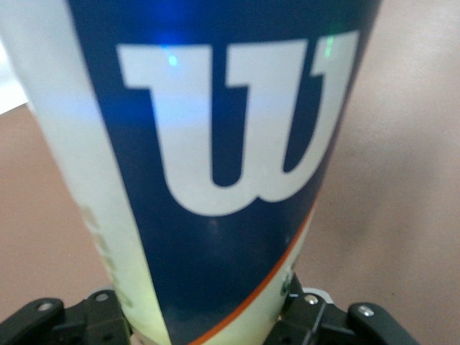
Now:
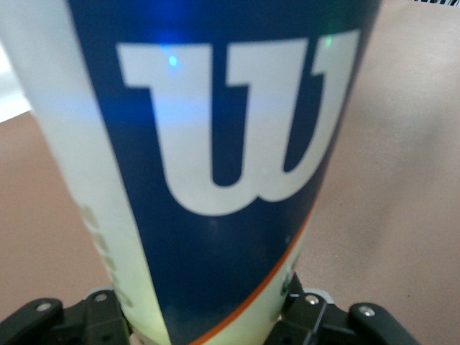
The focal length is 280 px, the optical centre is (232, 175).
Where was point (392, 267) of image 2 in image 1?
[378, 265]
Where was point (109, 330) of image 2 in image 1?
on the gripper
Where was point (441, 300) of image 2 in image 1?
[423, 297]
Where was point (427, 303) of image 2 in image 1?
[410, 300]
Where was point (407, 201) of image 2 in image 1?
[394, 199]
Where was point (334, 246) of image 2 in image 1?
[323, 247]
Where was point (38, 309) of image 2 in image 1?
on the gripper
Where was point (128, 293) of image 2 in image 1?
on the gripper
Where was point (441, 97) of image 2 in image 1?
[430, 90]
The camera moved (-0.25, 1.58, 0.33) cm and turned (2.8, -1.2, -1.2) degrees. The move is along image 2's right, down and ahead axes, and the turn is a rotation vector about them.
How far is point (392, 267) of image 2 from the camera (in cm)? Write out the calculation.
Match in image 1: (378, 265)
Lens distortion: small
With the camera's turn undone = (378, 265) rotated by (-2.8, 1.2, 1.2) degrees = (386, 285)
Parallax in y = 285 - 267 = 18 px
Pixels from centre = 285 - 175 = 110 px
Depth = (focal length × move down - pixels from centre × move ahead) / parallax = (280 × 1.58 - 110 × 0.33) / 18 = (442.4 - 36.3) / 18 = 406.1 / 18 = 22.6 cm
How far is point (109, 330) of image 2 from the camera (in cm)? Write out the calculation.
Match in image 1: it moves with the camera, so can't triangulate
Estimated depth ≈ 8.6 cm
